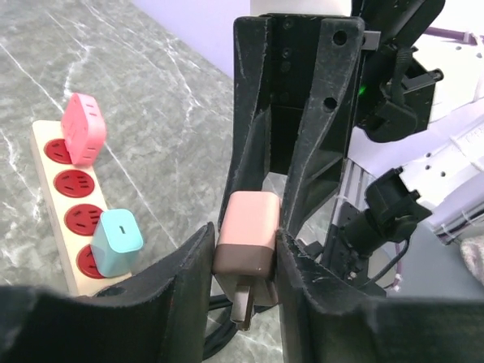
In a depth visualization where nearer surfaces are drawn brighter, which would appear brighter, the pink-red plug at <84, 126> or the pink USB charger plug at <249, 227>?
the pink USB charger plug
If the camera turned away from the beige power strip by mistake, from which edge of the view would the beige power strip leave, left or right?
left
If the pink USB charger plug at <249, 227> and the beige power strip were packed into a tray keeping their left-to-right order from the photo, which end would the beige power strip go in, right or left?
left
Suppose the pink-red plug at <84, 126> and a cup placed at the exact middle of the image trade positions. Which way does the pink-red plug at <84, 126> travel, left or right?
right
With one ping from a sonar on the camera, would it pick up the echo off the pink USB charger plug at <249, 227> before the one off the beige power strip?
yes
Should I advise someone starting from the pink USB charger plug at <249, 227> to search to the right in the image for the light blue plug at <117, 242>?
no
